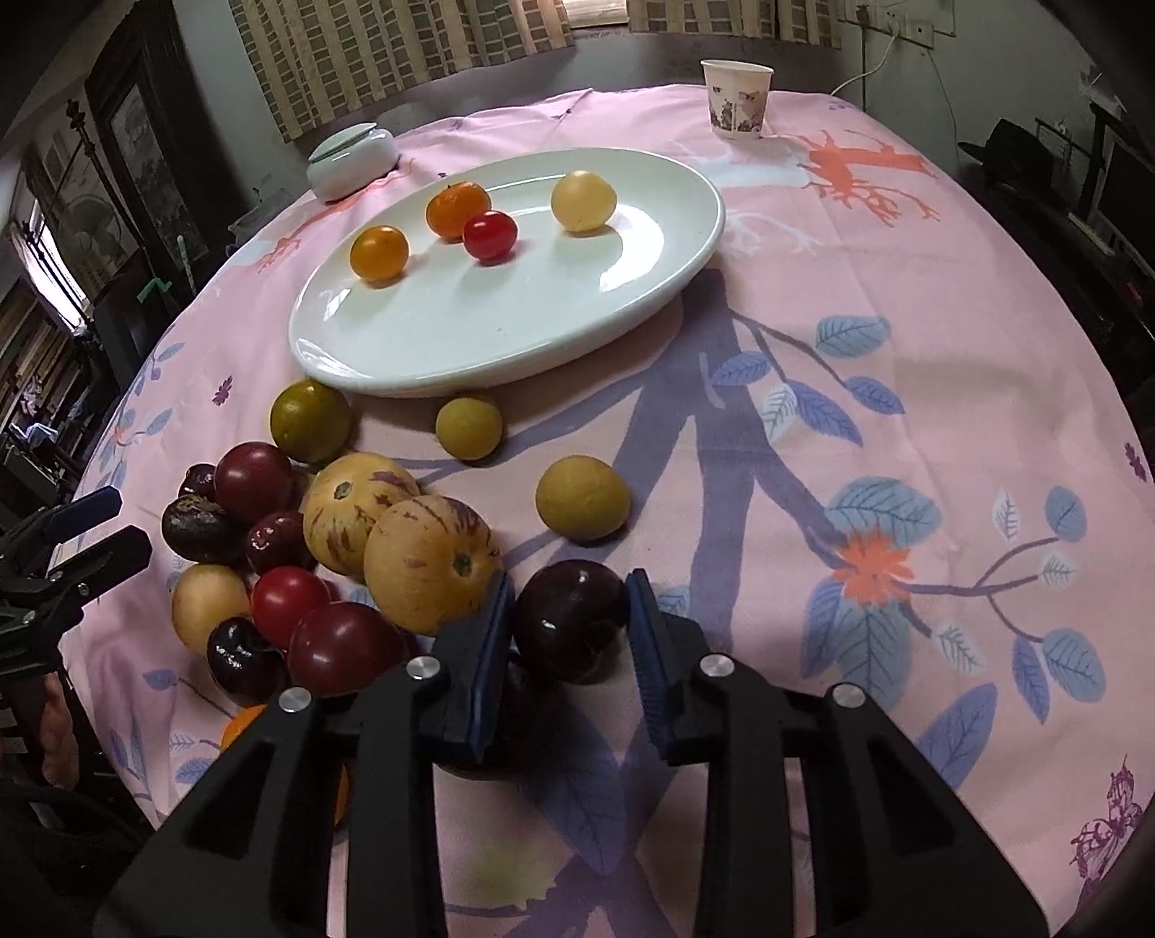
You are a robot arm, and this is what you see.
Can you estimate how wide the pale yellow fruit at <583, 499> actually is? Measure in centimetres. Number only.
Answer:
2.8
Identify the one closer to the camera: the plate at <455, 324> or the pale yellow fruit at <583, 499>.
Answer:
pale yellow fruit
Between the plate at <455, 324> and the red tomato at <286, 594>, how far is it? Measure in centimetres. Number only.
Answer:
15.2
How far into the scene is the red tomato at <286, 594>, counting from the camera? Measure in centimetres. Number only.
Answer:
12.6
